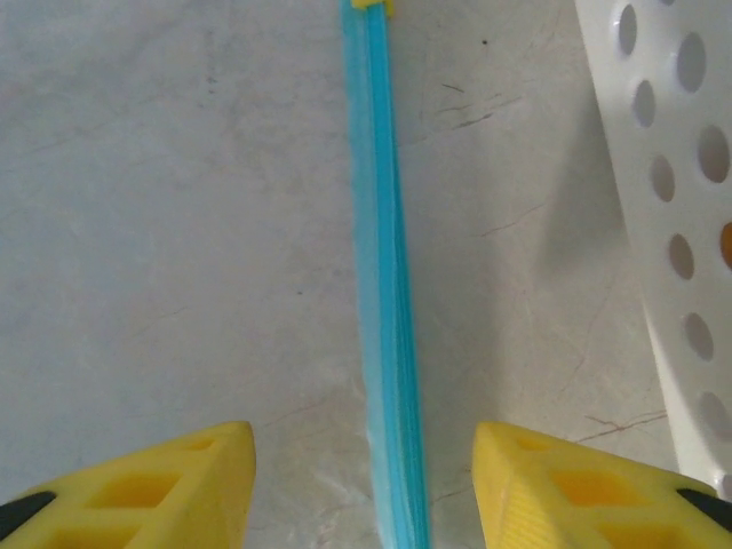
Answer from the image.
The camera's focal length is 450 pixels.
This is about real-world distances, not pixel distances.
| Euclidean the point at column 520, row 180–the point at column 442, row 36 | 4.1 cm |
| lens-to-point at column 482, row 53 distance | 10.9 cm |
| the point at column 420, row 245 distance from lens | 11.0 cm |
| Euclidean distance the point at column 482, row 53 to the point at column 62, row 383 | 13.9 cm |
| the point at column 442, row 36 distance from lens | 11.1 cm |
